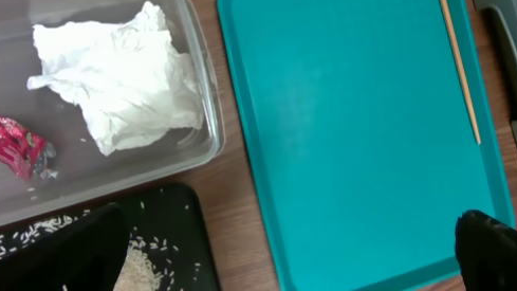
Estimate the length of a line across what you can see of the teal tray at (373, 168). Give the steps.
True span ≈ 30.4 cm
Opposite edges: (247, 144), (483, 91)
Apparent span = √((483 − 247)² + (144 − 91)²) = 242 px
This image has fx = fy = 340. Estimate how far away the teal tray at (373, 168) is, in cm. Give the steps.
Distance = focal length × true span ÷ apparent span = 340 × 30.4 ÷ 242 = 42.7 cm
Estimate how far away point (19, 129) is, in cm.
31.8
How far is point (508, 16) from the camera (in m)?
0.416
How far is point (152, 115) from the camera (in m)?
0.346
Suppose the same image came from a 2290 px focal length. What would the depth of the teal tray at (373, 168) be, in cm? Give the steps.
Distance = focal length × true span ÷ apparent span = 2290 × 30.4 ÷ 242 = 287.7 cm
